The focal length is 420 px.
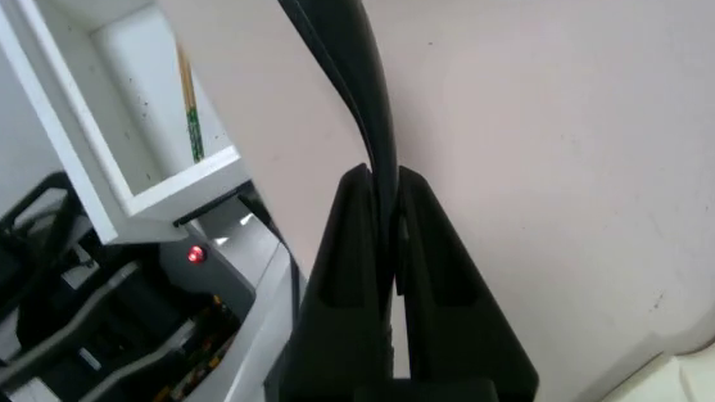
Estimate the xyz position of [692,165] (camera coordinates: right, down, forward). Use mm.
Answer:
(142, -15, 178)

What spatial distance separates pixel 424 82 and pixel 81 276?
879 millimetres

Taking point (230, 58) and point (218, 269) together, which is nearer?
point (230, 58)

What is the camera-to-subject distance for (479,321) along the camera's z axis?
7.2cm

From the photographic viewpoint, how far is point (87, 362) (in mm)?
755

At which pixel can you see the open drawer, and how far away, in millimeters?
(137, 89), 604 millimeters

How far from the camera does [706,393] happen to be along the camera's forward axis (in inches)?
6.47

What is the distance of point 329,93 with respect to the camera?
0.168 metres

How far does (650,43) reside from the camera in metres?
0.178

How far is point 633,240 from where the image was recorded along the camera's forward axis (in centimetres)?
17.5

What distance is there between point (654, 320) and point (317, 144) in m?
0.155

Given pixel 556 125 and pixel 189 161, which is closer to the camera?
pixel 556 125

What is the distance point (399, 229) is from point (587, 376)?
12.9 centimetres

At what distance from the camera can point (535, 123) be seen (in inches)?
6.82

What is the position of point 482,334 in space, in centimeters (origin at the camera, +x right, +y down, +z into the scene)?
(2.0, 2.2, 7.0)

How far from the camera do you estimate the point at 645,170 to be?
17.6cm

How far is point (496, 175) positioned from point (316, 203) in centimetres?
7.4
